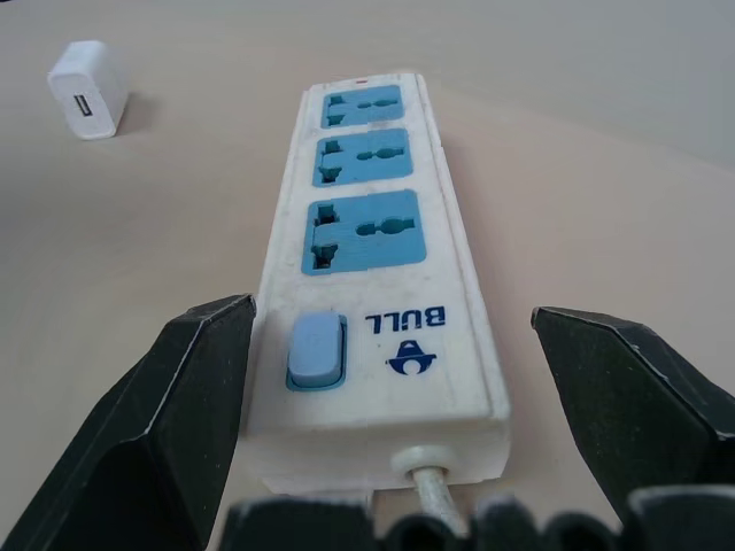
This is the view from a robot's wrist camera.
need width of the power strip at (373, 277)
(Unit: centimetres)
~5.7 cm
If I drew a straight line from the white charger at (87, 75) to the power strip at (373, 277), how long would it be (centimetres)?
~20.3 cm
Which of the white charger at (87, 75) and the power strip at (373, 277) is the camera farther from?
The white charger
